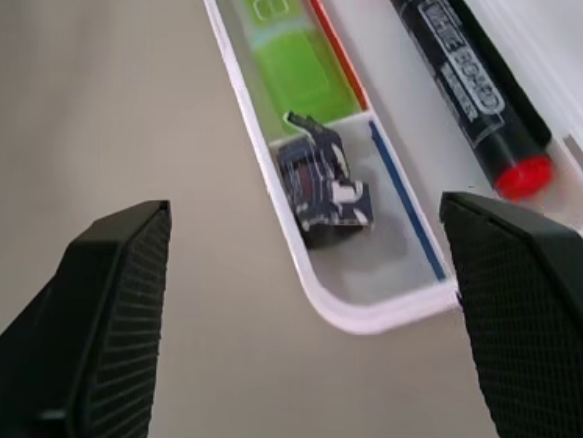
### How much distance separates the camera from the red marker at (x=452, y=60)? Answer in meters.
0.193

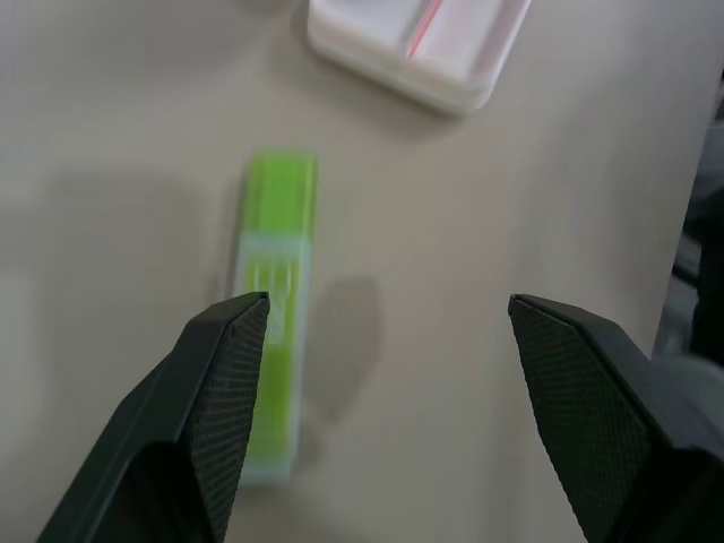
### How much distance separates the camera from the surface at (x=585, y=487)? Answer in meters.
0.071

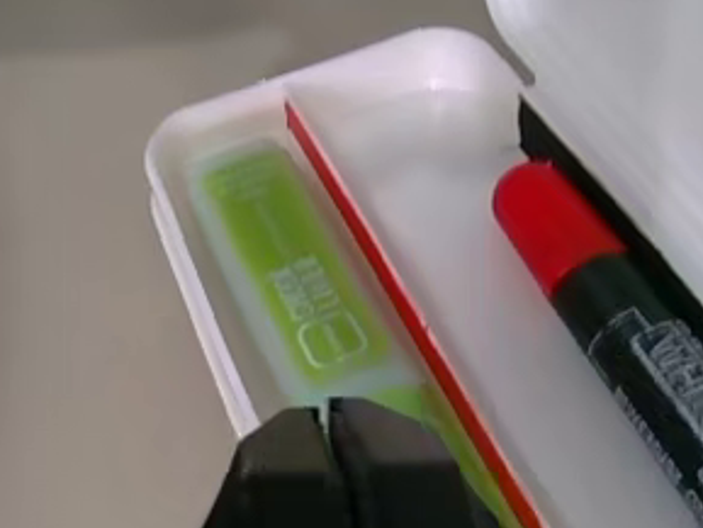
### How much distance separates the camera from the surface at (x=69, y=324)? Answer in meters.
0.228

